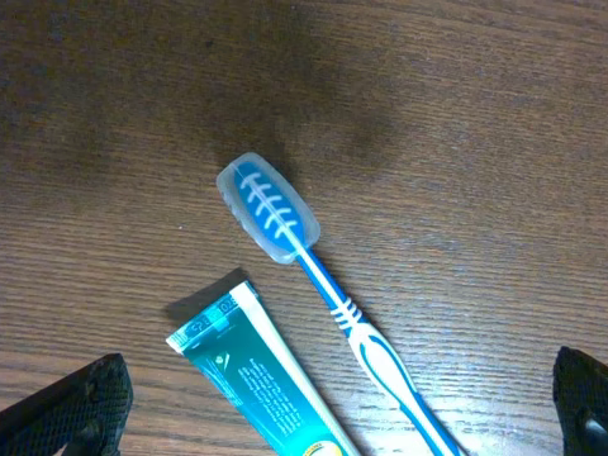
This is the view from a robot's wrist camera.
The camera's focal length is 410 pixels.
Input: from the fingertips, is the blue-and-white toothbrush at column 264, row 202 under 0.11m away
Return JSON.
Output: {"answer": true}
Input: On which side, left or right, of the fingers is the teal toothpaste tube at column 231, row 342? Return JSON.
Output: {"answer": "left"}
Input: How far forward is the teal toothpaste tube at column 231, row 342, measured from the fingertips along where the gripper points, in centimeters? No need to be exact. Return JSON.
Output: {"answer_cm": 4}
